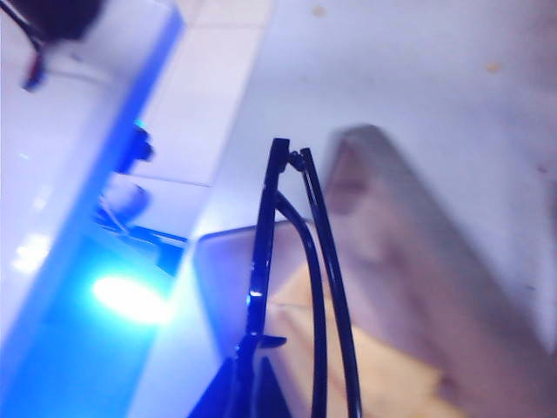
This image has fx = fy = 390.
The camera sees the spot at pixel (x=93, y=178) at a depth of 27.0 cm.
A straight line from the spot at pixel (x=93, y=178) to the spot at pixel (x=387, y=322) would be 21.0 cm long.
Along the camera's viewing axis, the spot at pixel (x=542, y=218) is 18.6 cm out.
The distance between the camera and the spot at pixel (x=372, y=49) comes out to 25.0 cm.
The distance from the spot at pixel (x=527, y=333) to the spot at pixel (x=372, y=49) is 18.0 cm.
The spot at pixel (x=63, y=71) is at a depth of 30.7 cm.
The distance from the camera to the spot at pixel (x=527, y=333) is 16.8 cm.
